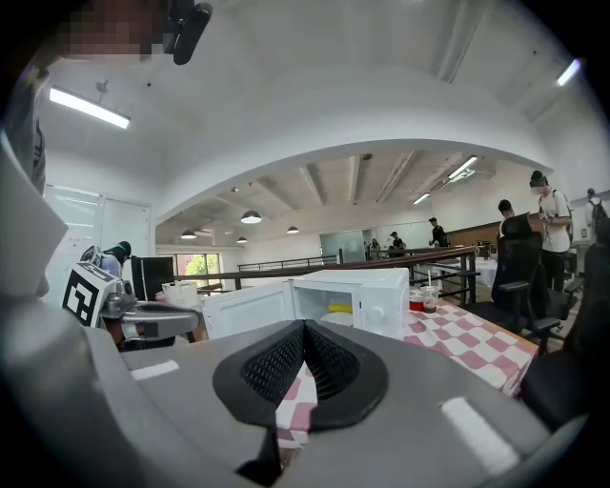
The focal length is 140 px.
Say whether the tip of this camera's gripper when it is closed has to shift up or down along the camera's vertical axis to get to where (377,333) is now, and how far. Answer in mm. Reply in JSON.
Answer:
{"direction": "down", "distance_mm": 181}

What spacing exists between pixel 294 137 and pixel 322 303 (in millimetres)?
1591

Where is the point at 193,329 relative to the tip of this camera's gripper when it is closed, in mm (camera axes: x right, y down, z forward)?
(-164, 74, 62)

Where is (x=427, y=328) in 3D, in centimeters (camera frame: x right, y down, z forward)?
(49.6, 33.2, 42.6)

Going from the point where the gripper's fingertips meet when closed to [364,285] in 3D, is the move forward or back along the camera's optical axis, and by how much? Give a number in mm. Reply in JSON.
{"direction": "forward", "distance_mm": 269}

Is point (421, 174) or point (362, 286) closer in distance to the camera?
point (362, 286)

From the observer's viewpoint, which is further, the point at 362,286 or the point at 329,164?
the point at 329,164

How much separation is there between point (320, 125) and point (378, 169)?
3.126 m

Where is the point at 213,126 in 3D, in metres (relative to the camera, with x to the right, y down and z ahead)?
(-1.233, -1.636, 1.408)

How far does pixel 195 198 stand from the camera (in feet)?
5.467

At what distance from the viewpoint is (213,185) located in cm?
151.1

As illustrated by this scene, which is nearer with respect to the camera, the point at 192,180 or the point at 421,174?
the point at 192,180

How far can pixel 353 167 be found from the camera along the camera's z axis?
134.11 inches

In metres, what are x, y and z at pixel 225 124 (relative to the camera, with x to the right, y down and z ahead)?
(-1.042, -1.607, 1.398)

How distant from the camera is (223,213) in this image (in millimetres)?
4802

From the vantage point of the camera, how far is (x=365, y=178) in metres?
4.060

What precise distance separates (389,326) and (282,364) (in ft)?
1.156

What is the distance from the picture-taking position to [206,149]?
1505 mm

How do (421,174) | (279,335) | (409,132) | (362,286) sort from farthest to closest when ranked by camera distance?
(421,174)
(409,132)
(362,286)
(279,335)

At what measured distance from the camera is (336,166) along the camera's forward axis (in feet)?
11.890

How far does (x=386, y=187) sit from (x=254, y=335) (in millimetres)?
5415

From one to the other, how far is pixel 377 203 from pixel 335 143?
415.3cm

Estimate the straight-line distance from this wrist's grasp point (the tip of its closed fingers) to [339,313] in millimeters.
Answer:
606

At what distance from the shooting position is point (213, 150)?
1.491 meters

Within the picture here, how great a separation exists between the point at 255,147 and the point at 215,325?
5.723ft

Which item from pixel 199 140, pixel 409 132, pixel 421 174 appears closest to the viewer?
pixel 409 132

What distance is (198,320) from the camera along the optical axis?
174 mm
